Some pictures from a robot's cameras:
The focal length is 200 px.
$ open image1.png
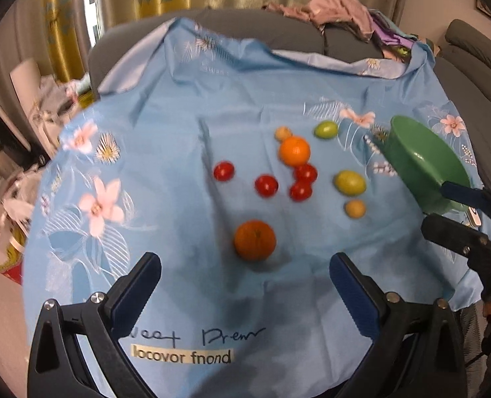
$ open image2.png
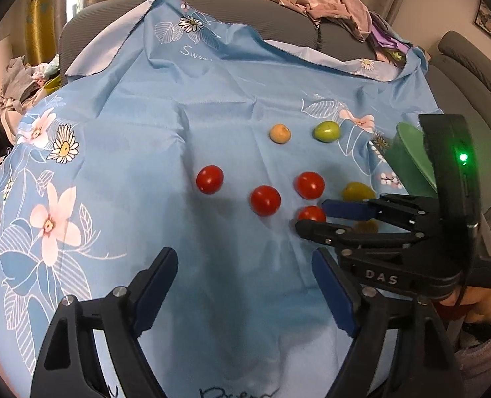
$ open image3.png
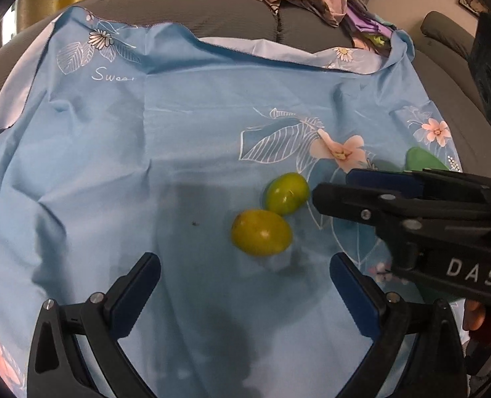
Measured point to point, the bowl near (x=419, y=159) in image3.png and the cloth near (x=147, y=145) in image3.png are three hundred twenty-four millimetres apart.
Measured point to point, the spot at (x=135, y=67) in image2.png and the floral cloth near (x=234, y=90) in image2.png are two hundred forty-eight millimetres apart.
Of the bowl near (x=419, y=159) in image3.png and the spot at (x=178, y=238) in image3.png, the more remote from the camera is the bowl near (x=419, y=159) in image3.png.
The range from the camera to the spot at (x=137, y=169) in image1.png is two hundred sixty-six millimetres.
